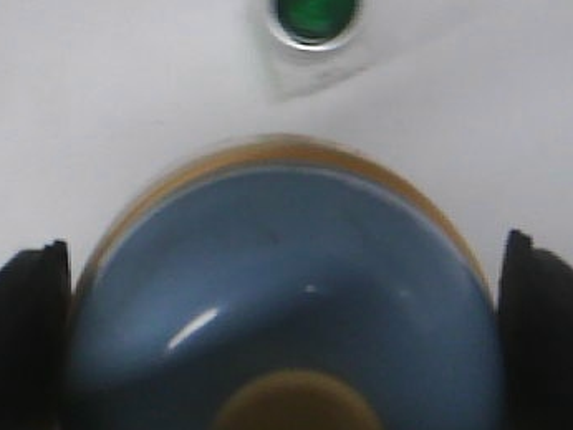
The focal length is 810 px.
The point at (293, 257) — depth? Roughly is fine. Reply in plain English.
The point at (293, 257) has a depth from the camera of 92 mm.
Compare the depth of the point at (355, 181) and the point at (284, 76). Which is farther? Reply in plain English.
In this photo, of the point at (355, 181) and the point at (284, 76), the more distant one is the point at (284, 76).
What distance separates the point at (355, 181) from the point at (293, 257)? Roughly is fine. Reply in plain English.
As the crow flies, the point at (355, 181) to the point at (293, 257) is 14 mm.
Along the viewing direction, how far away is the point at (149, 121)? Roughly is fine. Reply in plain English.
From the look of it, the point at (149, 121) is 284 mm from the camera.
